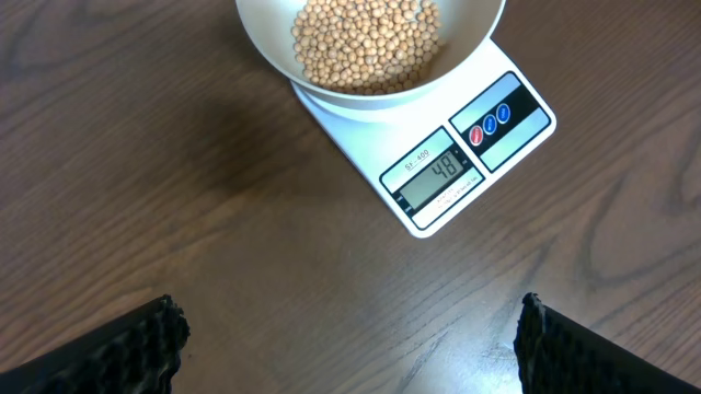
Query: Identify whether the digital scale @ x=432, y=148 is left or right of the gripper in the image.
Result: Easy: right.
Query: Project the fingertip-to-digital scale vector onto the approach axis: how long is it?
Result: Roughly 20.3cm ahead of the tips.
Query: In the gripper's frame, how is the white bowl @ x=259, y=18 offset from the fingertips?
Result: The gripper should go 6.3cm left, 7.5cm up and 19.4cm forward.
